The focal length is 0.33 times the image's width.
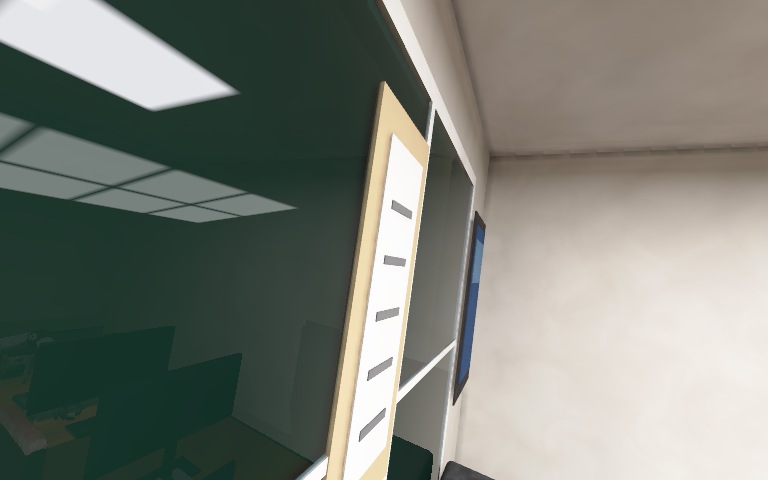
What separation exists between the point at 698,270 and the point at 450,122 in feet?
6.353

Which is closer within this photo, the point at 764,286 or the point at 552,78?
the point at 552,78

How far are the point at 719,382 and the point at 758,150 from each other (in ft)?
4.565

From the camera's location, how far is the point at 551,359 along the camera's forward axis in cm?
199.0

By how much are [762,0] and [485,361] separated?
2.167m

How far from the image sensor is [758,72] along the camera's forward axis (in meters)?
1.166

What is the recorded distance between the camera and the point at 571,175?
2.081 m

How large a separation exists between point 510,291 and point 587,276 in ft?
1.672

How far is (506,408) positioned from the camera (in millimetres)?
2070

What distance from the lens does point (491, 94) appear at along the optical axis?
1.549 metres

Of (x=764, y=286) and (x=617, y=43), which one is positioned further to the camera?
(x=764, y=286)

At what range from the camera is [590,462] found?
5.998ft

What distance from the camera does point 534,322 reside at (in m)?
2.063

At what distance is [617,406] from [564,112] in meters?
1.870

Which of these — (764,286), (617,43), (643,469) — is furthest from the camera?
(643,469)

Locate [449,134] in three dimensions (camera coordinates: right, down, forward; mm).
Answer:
(234, -377, 1005)

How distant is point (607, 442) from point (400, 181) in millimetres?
2317

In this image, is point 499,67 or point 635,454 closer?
point 499,67

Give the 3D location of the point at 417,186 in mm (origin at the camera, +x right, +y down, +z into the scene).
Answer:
(87, -139, 733)

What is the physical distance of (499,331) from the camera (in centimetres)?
215.6

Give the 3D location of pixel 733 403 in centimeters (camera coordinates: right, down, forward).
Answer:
(198.0, 92.7, 159.4)

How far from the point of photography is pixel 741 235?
1.665m

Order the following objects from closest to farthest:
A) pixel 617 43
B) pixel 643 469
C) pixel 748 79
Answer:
1. pixel 617 43
2. pixel 748 79
3. pixel 643 469
